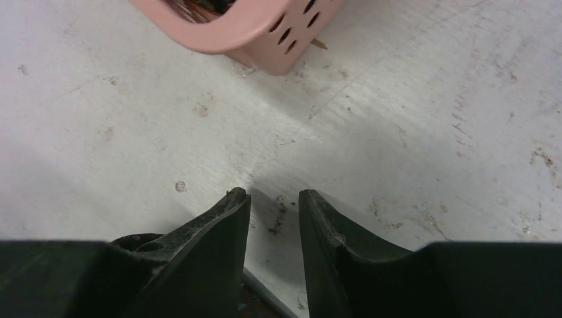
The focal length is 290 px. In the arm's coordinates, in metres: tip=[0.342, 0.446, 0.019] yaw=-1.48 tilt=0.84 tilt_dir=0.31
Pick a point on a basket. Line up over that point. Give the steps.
Basket: pixel (205, 31)
Going straight down, the gripper lands at: (276, 191)
Error right in the picture ~ 0.003 m
Error up in the picture ~ 0.053 m
Picture right, in the arm's axes = (cos(yaw), sin(yaw)) = (cos(-1.48), sin(-1.48)) = (0.091, -0.996)
Picture up, in the arm's axes = (-sin(yaw), cos(yaw)) = (0.996, 0.091)
Move = error right * picture right + error up * picture up = 0.003 * (0.091, -0.996) + 0.053 * (0.996, 0.091) = (0.053, 0.002) m
New position = tip + move = (0.342, 0.446) + (0.053, 0.002) = (0.395, 0.448) m
Length of the move = sqrt(0.053**2 + 0.002**2) = 0.053 m
Lined up before moving (within 0.02 m)? 0.053 >= 0.02, so no
